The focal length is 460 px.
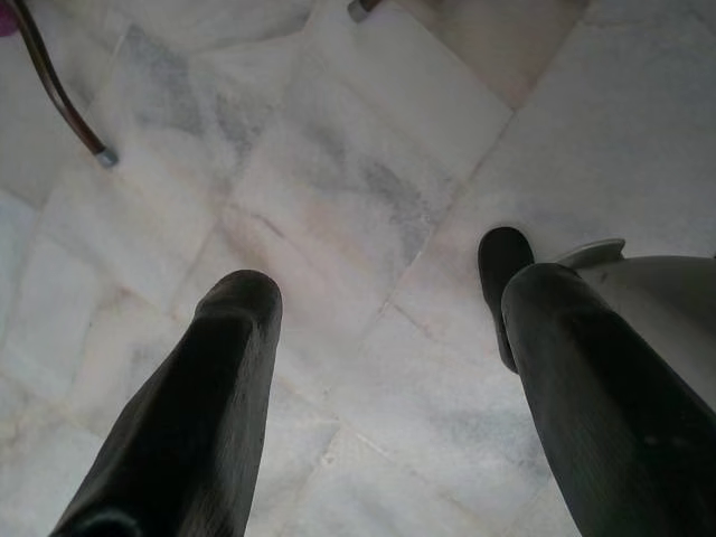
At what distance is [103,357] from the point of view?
709 mm

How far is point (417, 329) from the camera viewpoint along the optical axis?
613mm

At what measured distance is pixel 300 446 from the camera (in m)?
0.660

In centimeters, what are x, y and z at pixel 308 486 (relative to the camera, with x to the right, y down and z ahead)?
(-8.0, 32.1, 66.4)

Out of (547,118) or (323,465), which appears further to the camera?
(323,465)

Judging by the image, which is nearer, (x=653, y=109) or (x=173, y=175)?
(x=653, y=109)

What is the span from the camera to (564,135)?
0.559 metres

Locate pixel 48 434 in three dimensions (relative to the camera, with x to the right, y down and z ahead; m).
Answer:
(-0.521, 0.278, 0.747)

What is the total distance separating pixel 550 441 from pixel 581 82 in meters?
0.584

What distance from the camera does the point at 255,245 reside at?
64.2cm

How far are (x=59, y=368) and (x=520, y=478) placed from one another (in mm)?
723

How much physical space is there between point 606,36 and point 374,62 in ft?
0.928

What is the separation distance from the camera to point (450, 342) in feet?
1.991

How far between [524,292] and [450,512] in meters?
0.637

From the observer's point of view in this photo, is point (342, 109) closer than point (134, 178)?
Yes

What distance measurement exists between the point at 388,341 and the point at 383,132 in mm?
280

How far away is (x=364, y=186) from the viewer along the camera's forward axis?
0.607m

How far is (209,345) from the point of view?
70 millimetres

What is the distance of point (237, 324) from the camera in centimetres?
7.5

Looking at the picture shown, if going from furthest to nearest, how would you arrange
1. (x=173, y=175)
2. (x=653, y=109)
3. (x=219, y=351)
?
(x=173, y=175), (x=653, y=109), (x=219, y=351)

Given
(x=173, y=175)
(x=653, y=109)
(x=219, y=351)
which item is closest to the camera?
(x=219, y=351)

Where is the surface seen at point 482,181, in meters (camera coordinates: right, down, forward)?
(0.153, -0.109, 0.580)

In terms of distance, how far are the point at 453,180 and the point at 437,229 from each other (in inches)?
2.61
